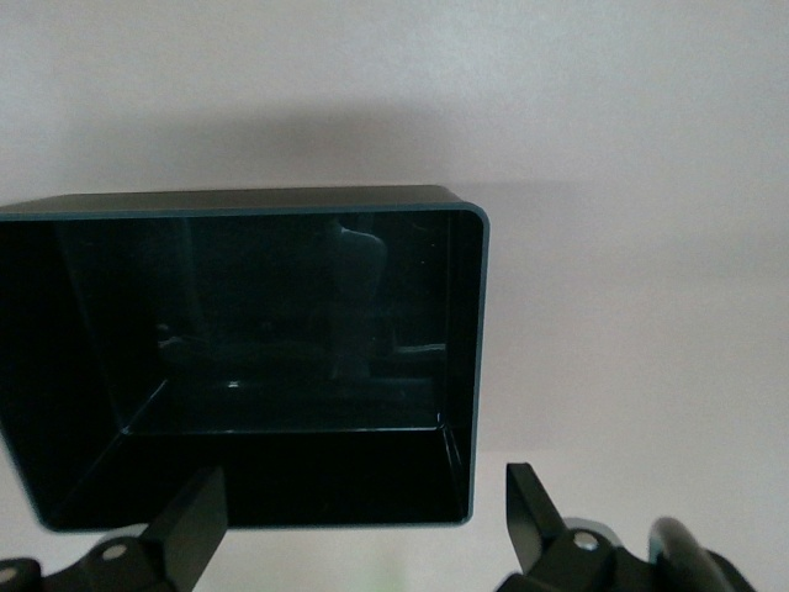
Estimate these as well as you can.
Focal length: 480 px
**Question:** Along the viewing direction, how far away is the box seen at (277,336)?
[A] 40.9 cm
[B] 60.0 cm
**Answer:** [A] 40.9 cm

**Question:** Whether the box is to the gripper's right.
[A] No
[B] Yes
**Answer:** [A] No

